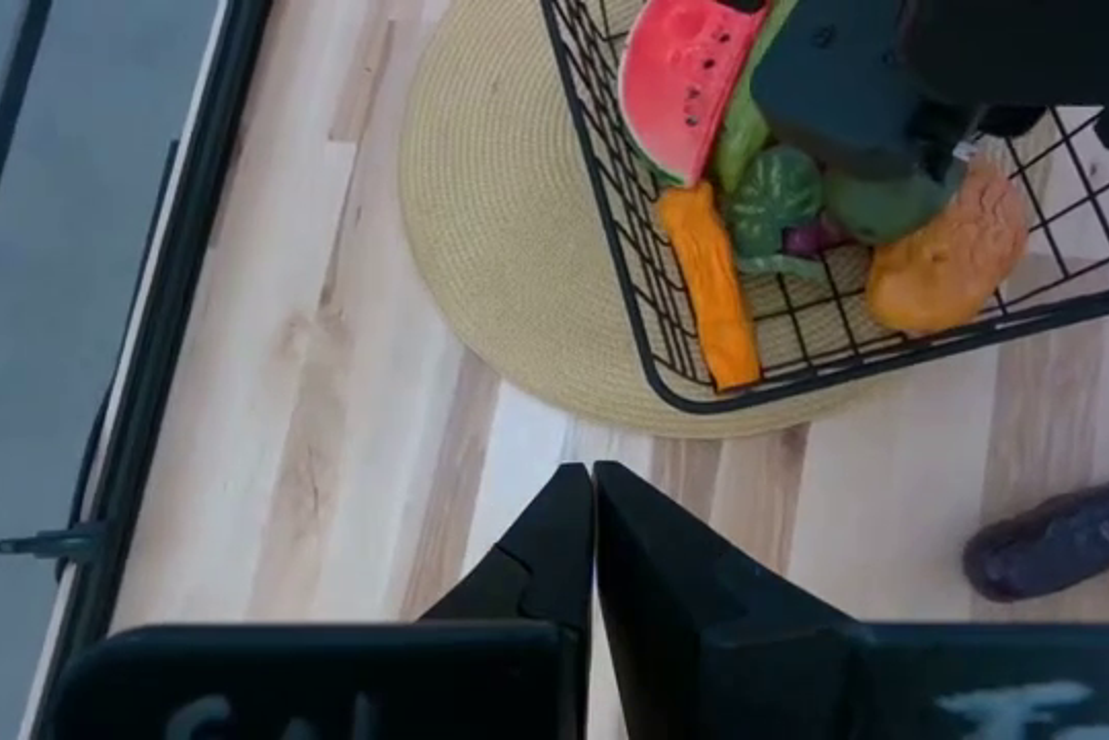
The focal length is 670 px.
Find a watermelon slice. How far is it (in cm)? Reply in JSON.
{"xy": [691, 40], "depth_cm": 35.5}
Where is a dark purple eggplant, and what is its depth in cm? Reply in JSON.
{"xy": [1101, 525], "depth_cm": 29.9}
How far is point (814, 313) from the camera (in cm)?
36.8
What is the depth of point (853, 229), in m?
0.314
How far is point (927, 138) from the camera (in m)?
0.194
